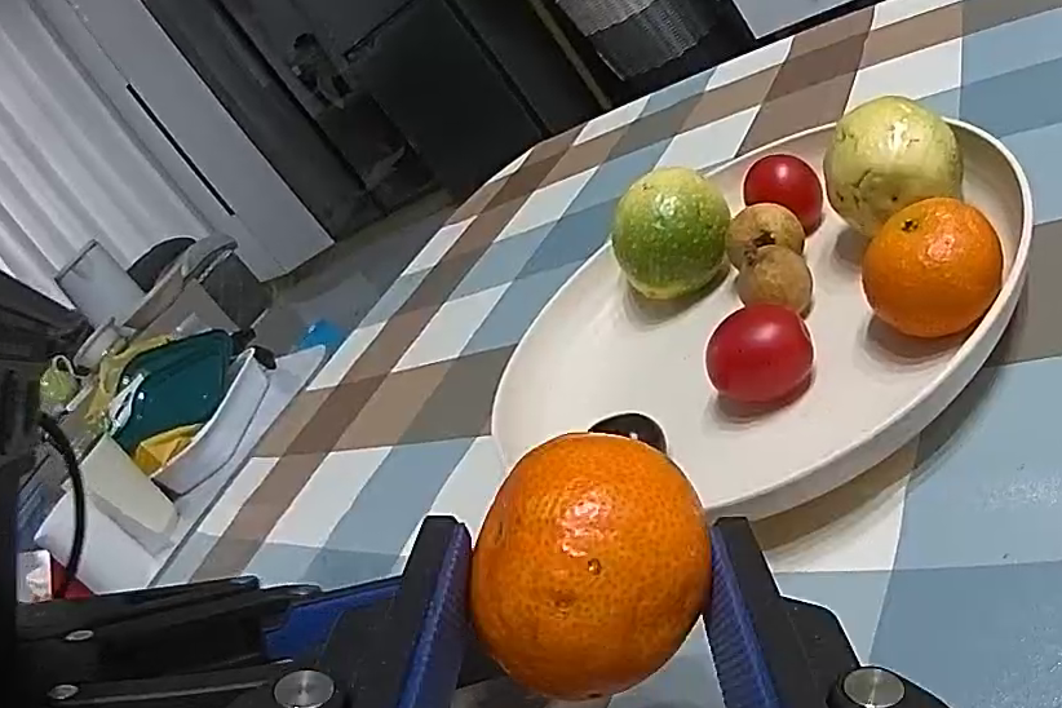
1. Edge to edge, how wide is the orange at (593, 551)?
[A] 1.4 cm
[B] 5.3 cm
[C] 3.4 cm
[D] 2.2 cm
C
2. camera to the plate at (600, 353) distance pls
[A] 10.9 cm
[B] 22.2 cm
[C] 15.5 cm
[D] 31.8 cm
D
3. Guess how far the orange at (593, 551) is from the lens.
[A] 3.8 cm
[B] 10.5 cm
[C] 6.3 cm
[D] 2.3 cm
B
